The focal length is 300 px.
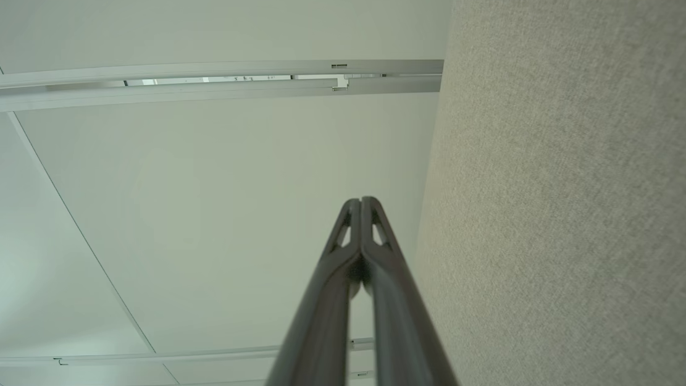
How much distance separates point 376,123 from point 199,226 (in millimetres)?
516

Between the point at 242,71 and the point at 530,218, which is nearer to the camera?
the point at 530,218

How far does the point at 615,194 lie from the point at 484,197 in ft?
0.40

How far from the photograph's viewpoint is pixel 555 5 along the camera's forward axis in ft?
0.54

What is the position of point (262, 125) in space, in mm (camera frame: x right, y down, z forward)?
(-171, -144, 643)

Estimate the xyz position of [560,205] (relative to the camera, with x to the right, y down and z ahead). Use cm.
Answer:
(12.6, 0.8, 17.1)

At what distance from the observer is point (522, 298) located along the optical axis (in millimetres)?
212

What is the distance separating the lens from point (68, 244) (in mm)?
795

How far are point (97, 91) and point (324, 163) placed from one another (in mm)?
479

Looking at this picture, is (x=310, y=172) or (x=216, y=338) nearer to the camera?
(x=310, y=172)

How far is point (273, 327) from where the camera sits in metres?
1.02

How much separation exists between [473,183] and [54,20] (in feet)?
2.49

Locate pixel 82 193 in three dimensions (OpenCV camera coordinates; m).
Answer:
(-0.622, 0.002, 0.719)

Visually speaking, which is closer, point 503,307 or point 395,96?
point 503,307

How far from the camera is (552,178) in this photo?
175mm

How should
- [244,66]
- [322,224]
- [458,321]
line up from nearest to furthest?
[458,321], [244,66], [322,224]

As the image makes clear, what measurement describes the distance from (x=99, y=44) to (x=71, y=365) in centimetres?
118.9

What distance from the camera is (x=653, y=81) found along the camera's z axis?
0.11 m

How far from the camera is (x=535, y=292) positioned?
19.9cm

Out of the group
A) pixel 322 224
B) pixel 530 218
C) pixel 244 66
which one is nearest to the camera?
pixel 530 218

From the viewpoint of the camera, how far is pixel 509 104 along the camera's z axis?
8.45 inches

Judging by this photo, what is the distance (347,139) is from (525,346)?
52.4 cm

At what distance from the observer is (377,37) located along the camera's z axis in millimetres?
563
